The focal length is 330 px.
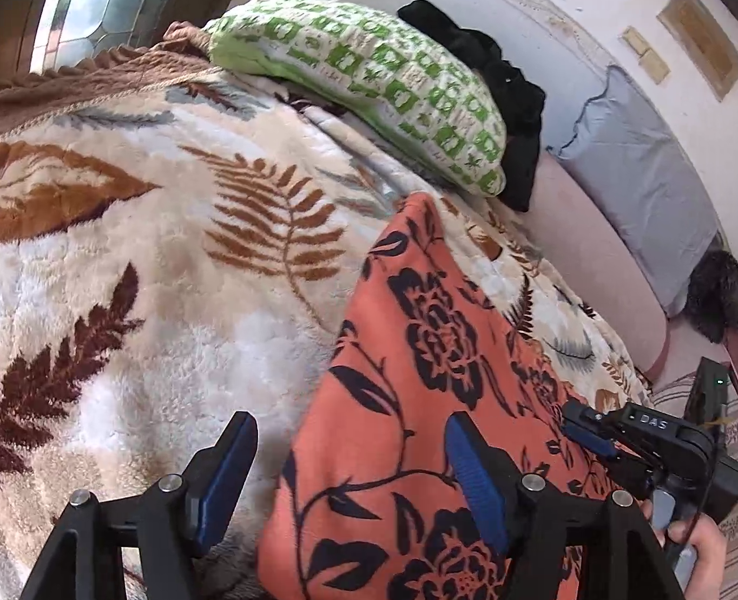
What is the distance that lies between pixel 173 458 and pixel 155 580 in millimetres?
73

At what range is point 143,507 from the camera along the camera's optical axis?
5.4cm

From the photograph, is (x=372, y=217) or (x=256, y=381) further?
(x=372, y=217)

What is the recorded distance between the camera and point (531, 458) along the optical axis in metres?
0.186

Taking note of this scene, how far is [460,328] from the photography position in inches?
7.54

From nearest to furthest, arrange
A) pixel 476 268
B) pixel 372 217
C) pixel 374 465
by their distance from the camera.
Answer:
pixel 374 465 < pixel 372 217 < pixel 476 268

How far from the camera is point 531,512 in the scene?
2.41 inches

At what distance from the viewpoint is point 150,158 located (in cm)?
19.5

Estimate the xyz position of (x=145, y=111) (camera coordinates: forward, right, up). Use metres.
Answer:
(0.231, -0.210, 0.191)

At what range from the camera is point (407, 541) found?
0.321 feet

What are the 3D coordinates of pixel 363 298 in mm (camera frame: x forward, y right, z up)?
(155, -3, 1)

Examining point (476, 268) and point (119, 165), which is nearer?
point (119, 165)

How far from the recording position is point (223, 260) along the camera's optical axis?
0.173 meters

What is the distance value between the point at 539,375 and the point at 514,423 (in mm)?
108

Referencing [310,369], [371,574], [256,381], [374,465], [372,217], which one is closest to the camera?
[371,574]

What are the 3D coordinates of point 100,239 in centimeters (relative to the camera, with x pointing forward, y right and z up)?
(13.2, -14.0, 3.6)

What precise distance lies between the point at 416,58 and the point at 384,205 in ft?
0.827

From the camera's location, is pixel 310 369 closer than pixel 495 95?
Yes

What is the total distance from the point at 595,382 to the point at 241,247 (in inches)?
22.35

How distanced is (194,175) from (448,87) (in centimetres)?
38.5

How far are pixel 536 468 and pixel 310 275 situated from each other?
20.0 centimetres

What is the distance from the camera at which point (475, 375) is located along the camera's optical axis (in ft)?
0.585

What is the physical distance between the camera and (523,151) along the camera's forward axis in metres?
0.567
